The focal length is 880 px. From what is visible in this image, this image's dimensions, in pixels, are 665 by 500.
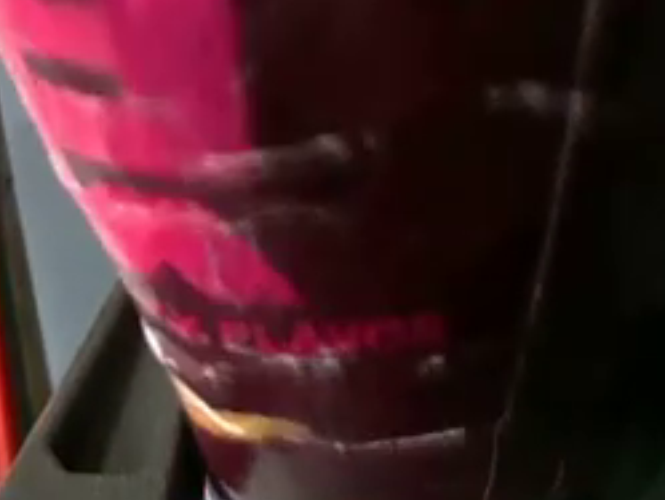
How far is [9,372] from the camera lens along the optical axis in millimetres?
175

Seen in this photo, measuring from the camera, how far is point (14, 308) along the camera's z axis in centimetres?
18.6

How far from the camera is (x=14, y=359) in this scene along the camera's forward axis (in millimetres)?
177

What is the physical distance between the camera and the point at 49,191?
20.6cm
